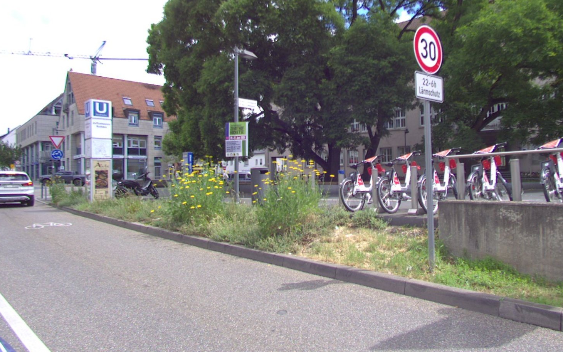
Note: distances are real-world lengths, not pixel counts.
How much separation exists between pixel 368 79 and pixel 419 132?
2161 centimetres

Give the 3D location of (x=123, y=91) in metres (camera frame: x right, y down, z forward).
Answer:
(-25.70, -13.51, 64.62)

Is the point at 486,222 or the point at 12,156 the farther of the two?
the point at 12,156

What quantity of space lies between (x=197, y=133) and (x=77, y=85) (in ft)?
162

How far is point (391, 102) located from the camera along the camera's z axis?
50.5 feet

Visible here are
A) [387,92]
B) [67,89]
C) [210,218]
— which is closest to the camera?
[210,218]

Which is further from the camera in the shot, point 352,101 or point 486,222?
point 352,101

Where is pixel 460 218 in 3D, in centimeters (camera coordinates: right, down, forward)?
(246, 57, 514)

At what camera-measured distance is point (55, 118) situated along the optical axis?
228 feet

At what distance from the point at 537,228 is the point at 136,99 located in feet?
221

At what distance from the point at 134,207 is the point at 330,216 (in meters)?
6.22

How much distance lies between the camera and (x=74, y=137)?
60.1m

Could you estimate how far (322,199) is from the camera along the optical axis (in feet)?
22.5

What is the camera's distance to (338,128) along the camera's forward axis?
16345 millimetres

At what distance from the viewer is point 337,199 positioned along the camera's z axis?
24.3 feet

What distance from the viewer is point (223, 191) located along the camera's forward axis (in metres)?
9.26

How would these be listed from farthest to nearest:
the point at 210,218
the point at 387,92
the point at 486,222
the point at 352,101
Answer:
the point at 352,101, the point at 387,92, the point at 210,218, the point at 486,222

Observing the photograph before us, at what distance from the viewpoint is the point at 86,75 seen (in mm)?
62836

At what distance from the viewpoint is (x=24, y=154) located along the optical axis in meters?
67.9

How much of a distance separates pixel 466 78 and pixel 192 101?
13794 mm

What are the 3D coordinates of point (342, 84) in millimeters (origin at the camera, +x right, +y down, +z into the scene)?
(2559, -3717, 15829)

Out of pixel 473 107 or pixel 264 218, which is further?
pixel 473 107

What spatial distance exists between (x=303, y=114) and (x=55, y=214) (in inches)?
391
